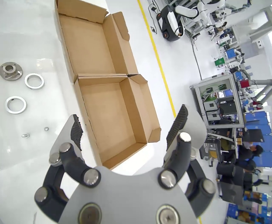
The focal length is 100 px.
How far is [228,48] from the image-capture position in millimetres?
4911

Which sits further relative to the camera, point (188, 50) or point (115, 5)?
point (188, 50)

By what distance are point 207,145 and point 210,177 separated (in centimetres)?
119.0

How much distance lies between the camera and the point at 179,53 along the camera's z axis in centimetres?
261.7

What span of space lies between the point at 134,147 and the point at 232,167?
3.500m

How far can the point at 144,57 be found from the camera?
5.795 ft

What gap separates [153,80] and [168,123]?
2.687 feet

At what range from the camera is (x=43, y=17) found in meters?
0.339

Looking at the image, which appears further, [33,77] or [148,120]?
[148,120]

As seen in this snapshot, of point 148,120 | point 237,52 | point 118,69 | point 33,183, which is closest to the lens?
point 33,183

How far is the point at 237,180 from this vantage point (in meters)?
2.546

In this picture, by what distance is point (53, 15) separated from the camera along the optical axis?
1.184 ft

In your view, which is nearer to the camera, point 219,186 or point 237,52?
point 219,186

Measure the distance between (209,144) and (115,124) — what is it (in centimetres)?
277.3

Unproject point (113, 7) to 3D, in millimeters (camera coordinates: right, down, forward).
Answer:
(-272, -1568, 1507)

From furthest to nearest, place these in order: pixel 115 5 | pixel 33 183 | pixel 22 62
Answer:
pixel 115 5, pixel 22 62, pixel 33 183

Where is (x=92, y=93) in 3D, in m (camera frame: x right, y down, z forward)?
(-0.155, -0.061, 0.410)

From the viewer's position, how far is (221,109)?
263.1 cm

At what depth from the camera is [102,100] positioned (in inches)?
17.00

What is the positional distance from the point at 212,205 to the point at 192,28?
5.462 metres

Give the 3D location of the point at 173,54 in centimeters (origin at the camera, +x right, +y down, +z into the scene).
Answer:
(102.0, -131.3, 241.3)

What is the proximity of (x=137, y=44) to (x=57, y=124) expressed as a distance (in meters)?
1.818

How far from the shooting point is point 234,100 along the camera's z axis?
2.365 m
